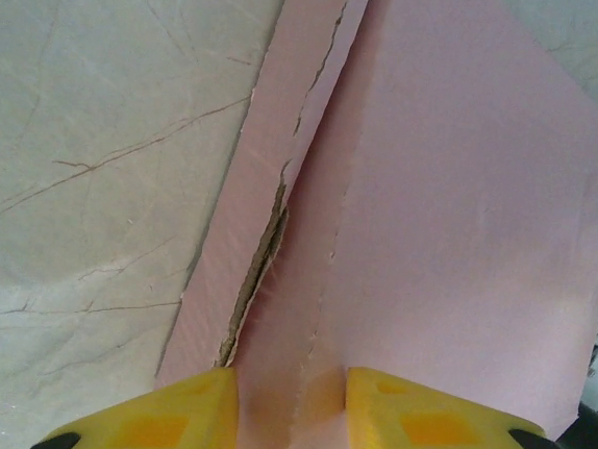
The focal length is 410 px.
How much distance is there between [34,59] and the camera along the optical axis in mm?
80

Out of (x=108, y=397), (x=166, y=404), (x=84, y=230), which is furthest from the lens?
(x=108, y=397)

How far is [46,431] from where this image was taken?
0.378 feet

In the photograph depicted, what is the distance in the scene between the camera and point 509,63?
0.119 metres

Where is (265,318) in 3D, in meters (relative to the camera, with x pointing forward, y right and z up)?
(0.090, -0.008, -0.021)

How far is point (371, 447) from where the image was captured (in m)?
0.069

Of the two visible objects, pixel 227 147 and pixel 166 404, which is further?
pixel 227 147

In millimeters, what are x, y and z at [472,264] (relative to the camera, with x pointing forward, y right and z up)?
(128, 54, -12)

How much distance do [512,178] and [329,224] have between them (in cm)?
8.0

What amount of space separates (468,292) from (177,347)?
9.1 centimetres

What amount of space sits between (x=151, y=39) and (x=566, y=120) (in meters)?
0.142

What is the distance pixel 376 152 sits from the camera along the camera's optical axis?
9.0 centimetres

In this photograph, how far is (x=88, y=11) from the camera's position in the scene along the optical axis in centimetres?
8.2

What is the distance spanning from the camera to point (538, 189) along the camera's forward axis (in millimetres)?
147

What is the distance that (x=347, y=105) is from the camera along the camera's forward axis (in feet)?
0.282

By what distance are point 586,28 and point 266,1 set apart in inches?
6.36

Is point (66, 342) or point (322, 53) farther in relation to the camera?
point (66, 342)
